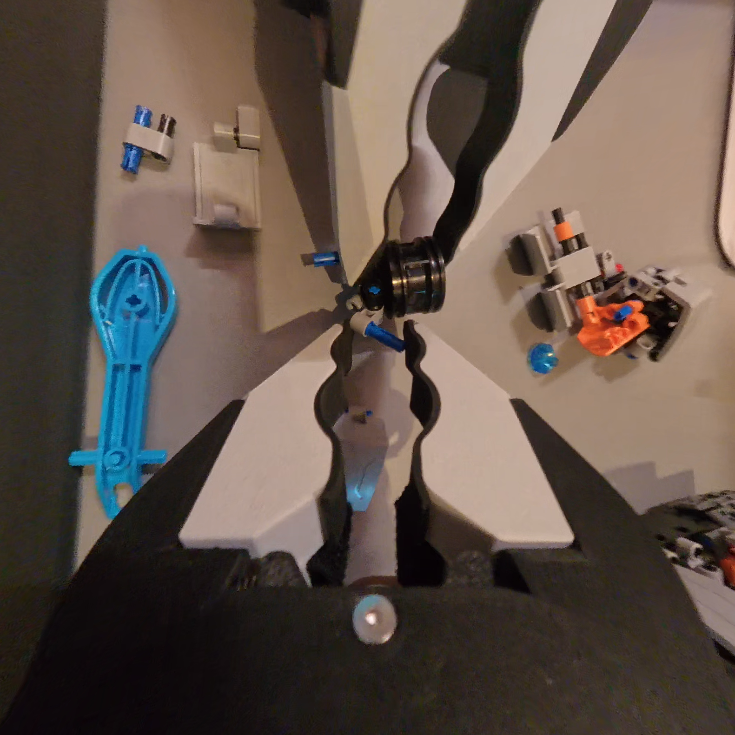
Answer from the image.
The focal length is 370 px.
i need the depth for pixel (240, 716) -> about 4.3 centimeters
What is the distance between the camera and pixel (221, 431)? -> about 8.5 centimeters
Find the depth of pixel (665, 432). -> about 22.1 centimeters
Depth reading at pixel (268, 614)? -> about 5.1 centimeters
